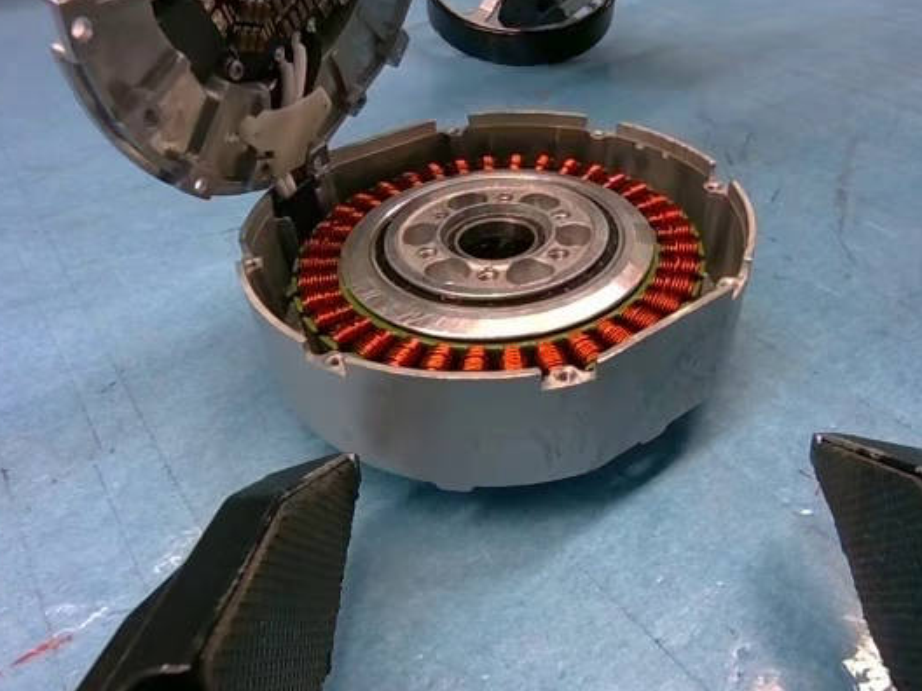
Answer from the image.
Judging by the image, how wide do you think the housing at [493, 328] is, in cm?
7.8 cm

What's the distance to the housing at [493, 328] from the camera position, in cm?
11.3 cm

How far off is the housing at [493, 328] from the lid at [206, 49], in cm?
6.4 cm

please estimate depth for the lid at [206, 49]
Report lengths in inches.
4.3 in

